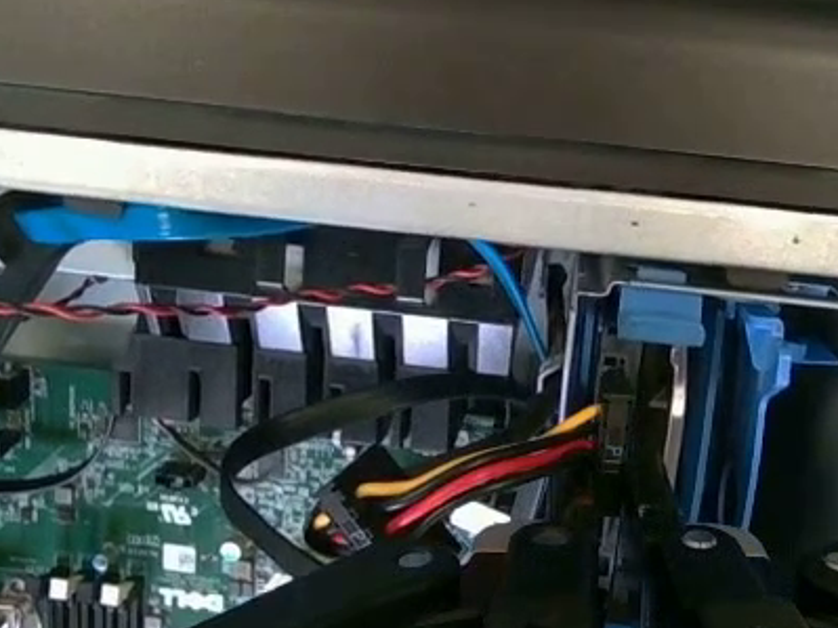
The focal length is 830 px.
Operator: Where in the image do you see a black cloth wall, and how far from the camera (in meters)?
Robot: No black cloth wall in view, so I can't say.
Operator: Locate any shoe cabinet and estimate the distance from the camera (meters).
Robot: I'd need a view that shows the shoe cabinet, and this one doesn't.
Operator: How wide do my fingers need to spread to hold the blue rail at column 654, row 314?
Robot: Close to 0.010 m.
